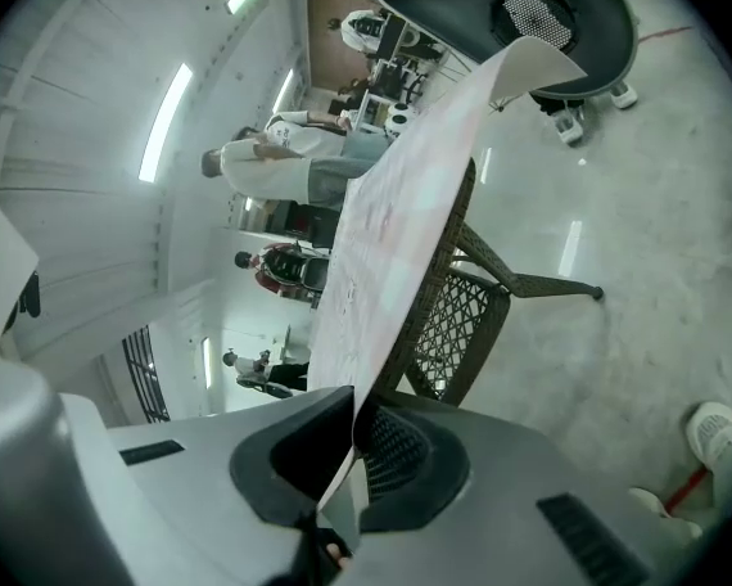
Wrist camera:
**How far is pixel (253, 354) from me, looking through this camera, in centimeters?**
335.8 cm

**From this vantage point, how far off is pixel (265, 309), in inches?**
129.9 in

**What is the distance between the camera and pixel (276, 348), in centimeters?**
342.4 cm

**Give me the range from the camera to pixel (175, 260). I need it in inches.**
70.0 in

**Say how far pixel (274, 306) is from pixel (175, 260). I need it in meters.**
1.805 m

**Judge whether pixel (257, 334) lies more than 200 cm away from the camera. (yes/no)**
yes

